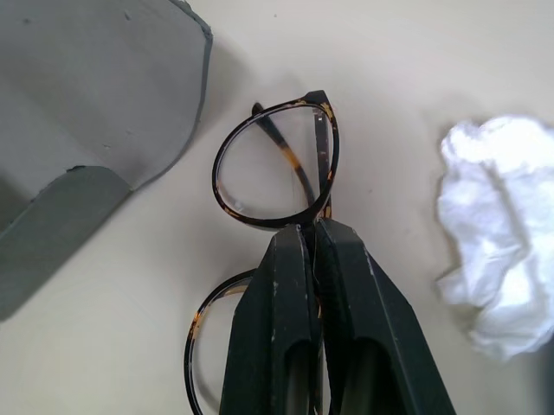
Along the optical axis, the crumpled white tissue located at (499, 224) lies beyond the spot at (317, 243) by 5.7 centimeters.
In terms of distance to the camera, between the spot at (384, 313) and the spot at (276, 113) the larger belongs to the spot at (276, 113).
The spot at (279, 177) lies at roughly 13.6 centimeters from the camera.
Of the spot at (495, 296) and the spot at (457, 116), the more distant from the viewpoint is the spot at (457, 116).
The spot at (421, 159) lies at roughly 15.0 centimeters from the camera.
